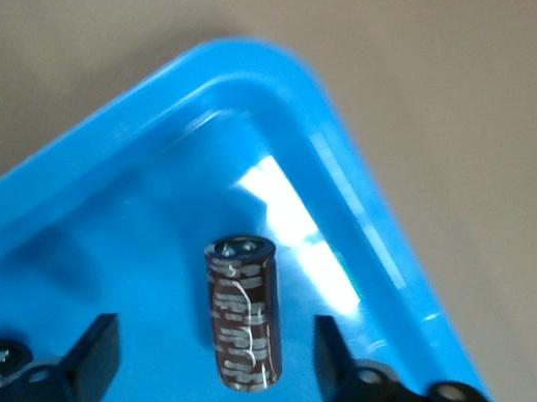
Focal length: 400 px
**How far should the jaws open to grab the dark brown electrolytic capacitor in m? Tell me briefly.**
That'd be about 0.03 meters.

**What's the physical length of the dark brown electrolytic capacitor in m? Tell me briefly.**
It's 0.06 meters long.

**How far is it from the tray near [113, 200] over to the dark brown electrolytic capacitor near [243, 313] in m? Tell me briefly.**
About 0.07 meters, straight-line.

